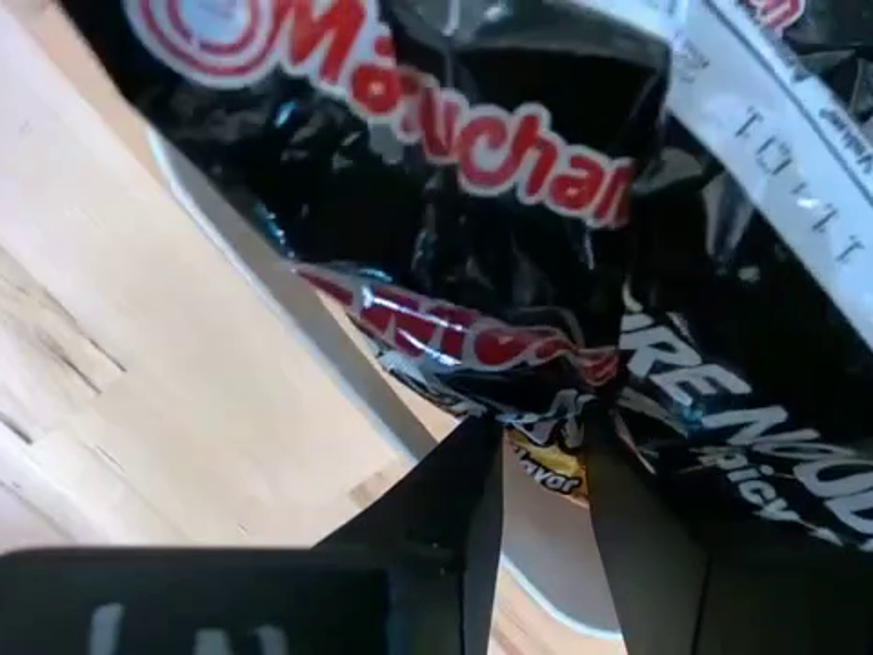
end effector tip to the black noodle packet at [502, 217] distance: 6 cm
